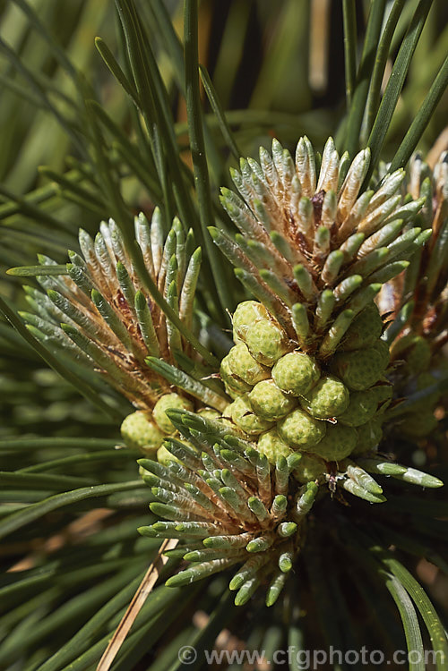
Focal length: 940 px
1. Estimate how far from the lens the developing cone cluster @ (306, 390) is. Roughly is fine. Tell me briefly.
6 inches, roughly.
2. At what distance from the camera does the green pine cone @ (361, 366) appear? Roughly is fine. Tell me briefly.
6 inches from the camera.
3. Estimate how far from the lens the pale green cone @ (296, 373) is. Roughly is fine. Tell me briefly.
Somewhere near 6 inches.
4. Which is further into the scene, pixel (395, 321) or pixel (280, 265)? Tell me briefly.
That's pixel (395, 321).
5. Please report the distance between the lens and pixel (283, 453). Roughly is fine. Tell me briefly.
Maybe 6 inches.
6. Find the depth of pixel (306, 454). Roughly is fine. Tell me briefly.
Somewhere near 6 inches.
